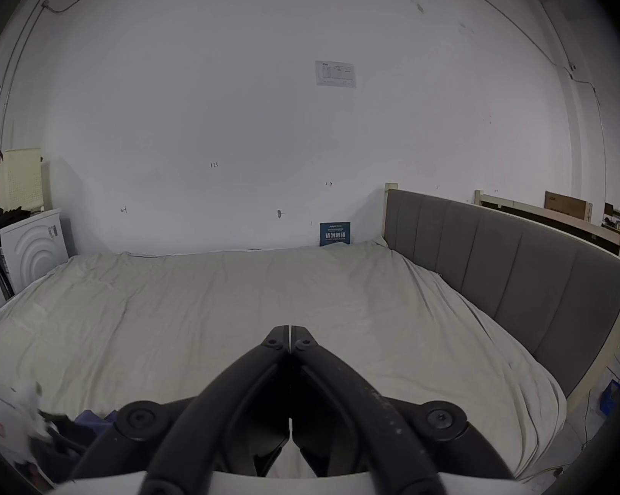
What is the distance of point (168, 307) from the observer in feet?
1.879

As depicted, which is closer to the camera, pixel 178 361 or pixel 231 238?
pixel 178 361

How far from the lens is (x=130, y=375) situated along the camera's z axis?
31.2 centimetres

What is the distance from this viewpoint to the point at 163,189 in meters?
1.005

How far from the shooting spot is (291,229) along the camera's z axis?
1193 mm

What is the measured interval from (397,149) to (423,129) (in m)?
0.258

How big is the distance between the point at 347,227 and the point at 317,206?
0.710ft

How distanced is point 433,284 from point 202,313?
73.6 cm

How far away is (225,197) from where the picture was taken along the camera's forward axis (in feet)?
3.548

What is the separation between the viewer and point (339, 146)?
42.76 inches

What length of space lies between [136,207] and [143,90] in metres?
0.731

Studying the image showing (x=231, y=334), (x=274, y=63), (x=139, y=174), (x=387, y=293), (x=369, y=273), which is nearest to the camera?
(x=231, y=334)

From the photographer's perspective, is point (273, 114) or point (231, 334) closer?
point (231, 334)

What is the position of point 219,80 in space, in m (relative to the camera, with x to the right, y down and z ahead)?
(-0.475, -0.902, 0.860)

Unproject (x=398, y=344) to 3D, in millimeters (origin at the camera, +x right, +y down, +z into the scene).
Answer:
(213, 232, 458)

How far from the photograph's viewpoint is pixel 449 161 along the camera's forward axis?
120.1cm

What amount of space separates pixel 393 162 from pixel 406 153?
0.108 m

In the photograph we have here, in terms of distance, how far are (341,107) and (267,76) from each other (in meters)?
0.445

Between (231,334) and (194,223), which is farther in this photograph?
(194,223)

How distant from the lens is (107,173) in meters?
0.895

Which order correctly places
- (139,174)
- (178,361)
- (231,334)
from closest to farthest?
(178,361) → (231,334) → (139,174)

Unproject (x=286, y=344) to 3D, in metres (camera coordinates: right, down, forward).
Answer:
(-0.010, 0.044, 0.092)

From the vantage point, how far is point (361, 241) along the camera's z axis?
4.197ft
